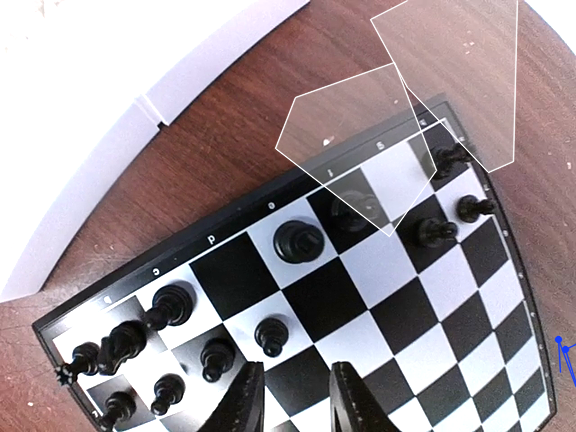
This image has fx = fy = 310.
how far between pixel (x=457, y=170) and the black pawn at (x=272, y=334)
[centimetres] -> 13.1
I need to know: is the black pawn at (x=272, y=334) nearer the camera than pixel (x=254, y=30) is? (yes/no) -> Yes.
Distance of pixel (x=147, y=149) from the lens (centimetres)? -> 15.2
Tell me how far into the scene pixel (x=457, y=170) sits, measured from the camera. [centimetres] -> 15.4
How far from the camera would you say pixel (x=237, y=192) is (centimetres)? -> 15.6
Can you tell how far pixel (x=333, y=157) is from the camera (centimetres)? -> 14.6
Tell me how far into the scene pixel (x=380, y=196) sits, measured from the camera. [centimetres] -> 14.8
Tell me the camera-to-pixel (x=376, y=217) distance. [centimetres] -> 14.6
